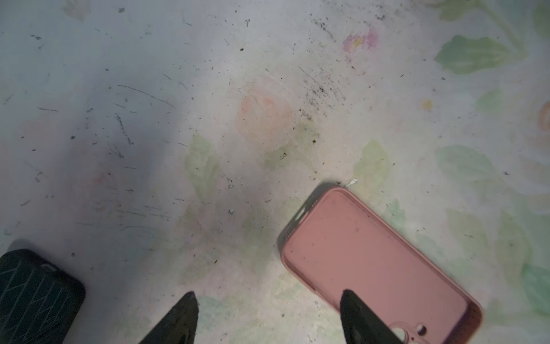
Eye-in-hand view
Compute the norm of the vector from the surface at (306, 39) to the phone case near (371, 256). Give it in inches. 6.7 in
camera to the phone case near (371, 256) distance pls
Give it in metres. 0.155 m
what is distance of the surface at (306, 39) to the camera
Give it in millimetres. 154 mm
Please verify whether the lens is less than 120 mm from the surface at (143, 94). No
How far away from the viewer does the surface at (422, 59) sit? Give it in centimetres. 15.0 cm
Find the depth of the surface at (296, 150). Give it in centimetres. 15.7 cm
